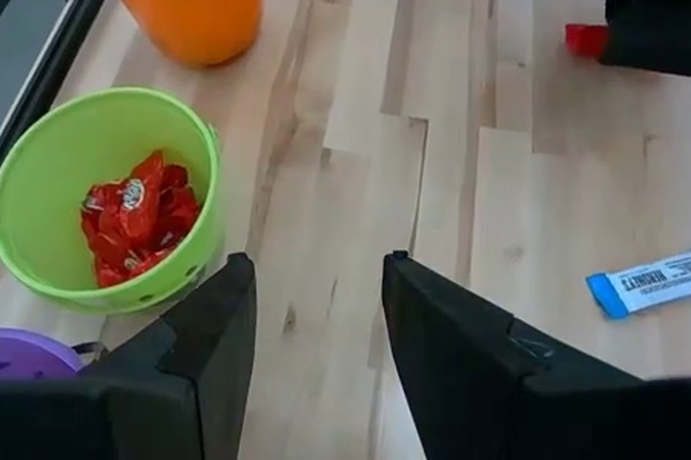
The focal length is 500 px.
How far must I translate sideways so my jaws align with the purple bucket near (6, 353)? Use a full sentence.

The left-right offset of the purple bucket near (6, 353) with respect to the end effector is 163 mm left.

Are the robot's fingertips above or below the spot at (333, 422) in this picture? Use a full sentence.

The robot's fingertips appear above the spot at (333, 422) in the picture.

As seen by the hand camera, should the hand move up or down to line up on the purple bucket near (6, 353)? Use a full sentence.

As shown by the wrist cam, the gripper reaches the purple bucket near (6, 353) in aim by moving down.

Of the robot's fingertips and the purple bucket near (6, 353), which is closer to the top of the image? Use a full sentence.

The robot's fingertips are closer to the top edge than the purple bucket near (6, 353).

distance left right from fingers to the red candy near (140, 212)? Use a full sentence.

Lining my fingers up with the red candy near (140, 212) takes a sideways move of 109 mm left.

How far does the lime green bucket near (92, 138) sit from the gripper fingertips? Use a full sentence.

The lime green bucket near (92, 138) is located 304 mm from the end effector's fingertips.

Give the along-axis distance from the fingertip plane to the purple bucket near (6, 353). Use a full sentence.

The forward distance from the fingertips along the gripper's axis to the purple bucket near (6, 353) is 133 mm.

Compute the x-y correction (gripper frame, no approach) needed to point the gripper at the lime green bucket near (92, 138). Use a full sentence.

Aligning the claw with the lime green bucket near (92, 138) in the gripper's own frame takes 148 mm left and 35 mm down.

